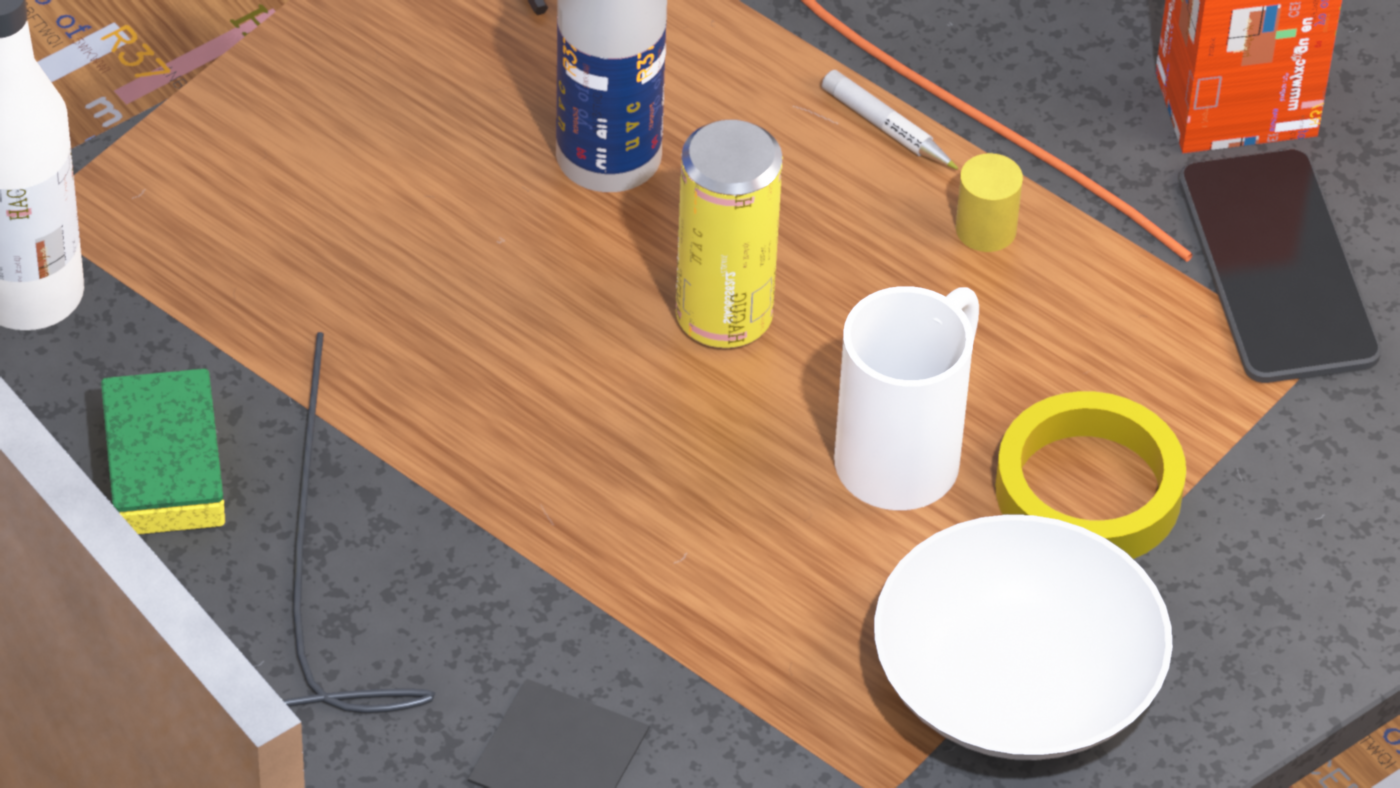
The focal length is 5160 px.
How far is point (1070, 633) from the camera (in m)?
2.681
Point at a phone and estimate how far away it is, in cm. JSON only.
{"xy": [1279, 266], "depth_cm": 283.9}
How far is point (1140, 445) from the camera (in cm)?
275.5
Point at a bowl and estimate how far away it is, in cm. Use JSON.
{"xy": [1023, 636], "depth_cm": 267.9}
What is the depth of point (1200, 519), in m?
2.736
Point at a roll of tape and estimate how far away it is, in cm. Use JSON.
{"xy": [1110, 426], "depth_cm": 276.0}
